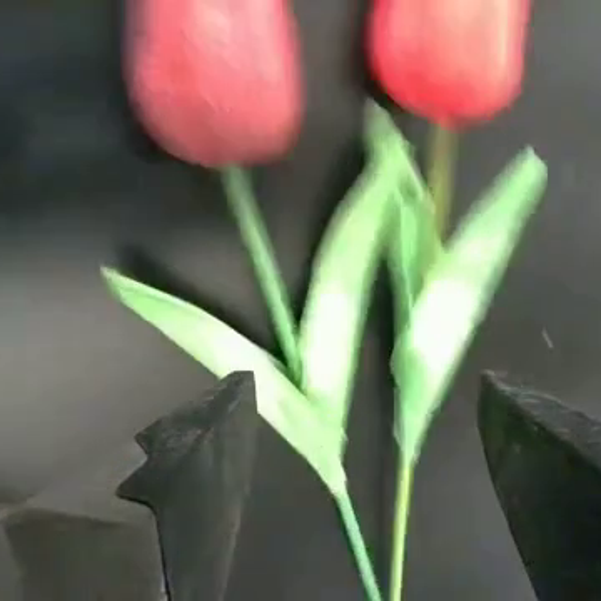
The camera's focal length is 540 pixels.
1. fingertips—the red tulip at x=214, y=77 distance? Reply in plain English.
The Euclidean distance from the gripper fingertips to the red tulip at x=214, y=77 is 8.0 cm.
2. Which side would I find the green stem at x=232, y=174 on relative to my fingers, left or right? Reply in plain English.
From the hand's current position, the green stem at x=232, y=174 is to the left.
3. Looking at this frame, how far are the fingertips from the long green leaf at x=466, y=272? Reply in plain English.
Measured at the fingertips, my distance to the long green leaf at x=466, y=272 is 8.9 cm.
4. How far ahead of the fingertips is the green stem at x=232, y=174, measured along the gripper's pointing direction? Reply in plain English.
Depth-wise, along the approach, the green stem at x=232, y=174 lies in front of the fingers by 5.8 cm.
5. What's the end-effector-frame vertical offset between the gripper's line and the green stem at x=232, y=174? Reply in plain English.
Seen from the wrist camera, the green stem at x=232, y=174 sits off the gripper axis vertically, at 3.8 cm up.
